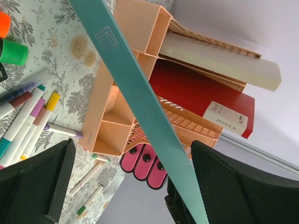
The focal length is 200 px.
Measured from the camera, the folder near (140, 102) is 0.141 m away.
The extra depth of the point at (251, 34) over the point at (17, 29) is 0.338 m.
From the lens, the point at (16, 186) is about 0.071 m away.
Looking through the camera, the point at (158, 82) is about 0.471 m away.
